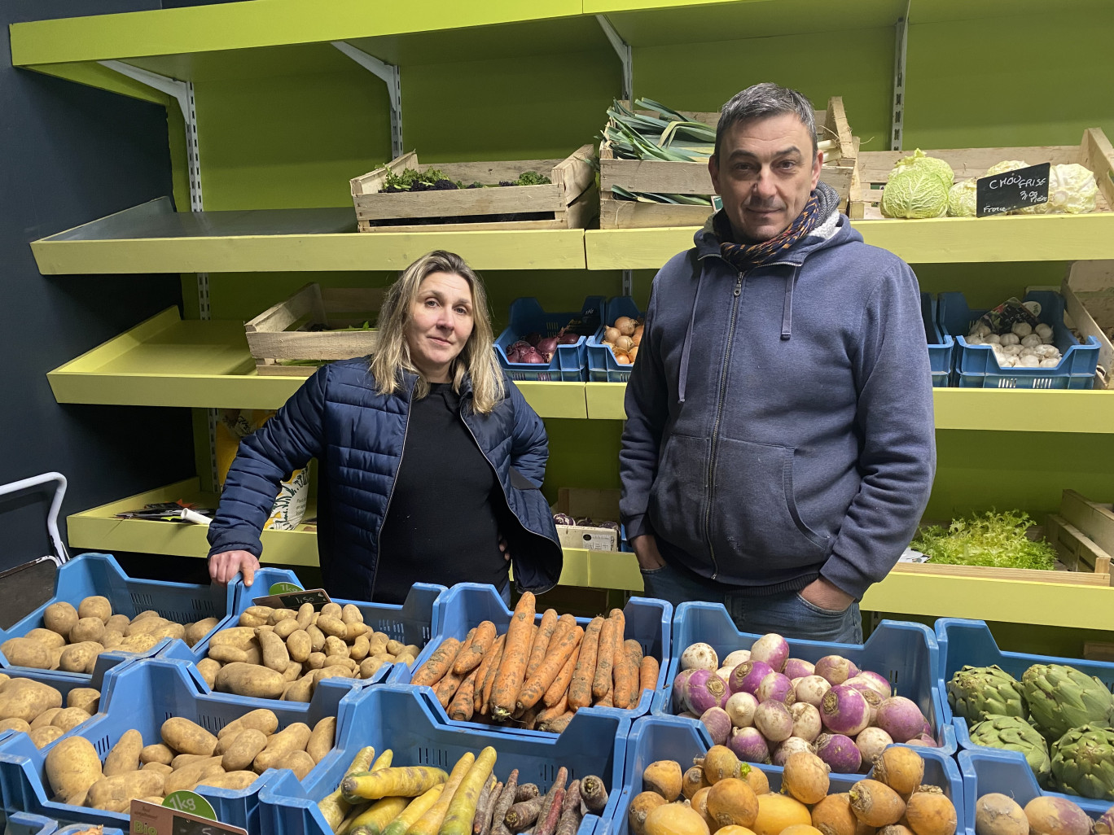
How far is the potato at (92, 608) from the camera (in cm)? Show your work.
Edges: (77, 608), (112, 608)
Actual span ≈ 7.9 cm
Span in the image = 112 - 77 = 35 px
Focal length ≈ 810 px
Depth = focal length × actual span / span in the image = 810 × 7.9 / 35 = 182.8 cm
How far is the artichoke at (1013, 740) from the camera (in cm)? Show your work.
Edges: (970, 727), (1050, 778)
Actual span ≈ 14.9 cm
Span in the image = √((1050 - 970)² + (778 - 727)²) = 95 px
Depth = focal length × actual span / span in the image = 810 × 14.9 / 95 = 127.0 cm
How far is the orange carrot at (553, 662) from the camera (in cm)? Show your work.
Edges: (574, 626), (523, 709)
Actual span ≈ 17.6 cm
Span in the image = √((574 - 523)² + (709 - 626)²) = 97 px
Depth = focal length × actual span / span in the image = 810 × 17.6 / 97 = 147.0 cm
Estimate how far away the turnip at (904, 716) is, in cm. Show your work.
Edges: (882, 701), (918, 735)
Actual span ≈ 7.6 cm
Span in the image = √((918 - 882)² + (735 - 701)²) = 50 px
Depth = focal length × actual span / span in the image = 810 × 7.6 / 50 = 123.1 cm
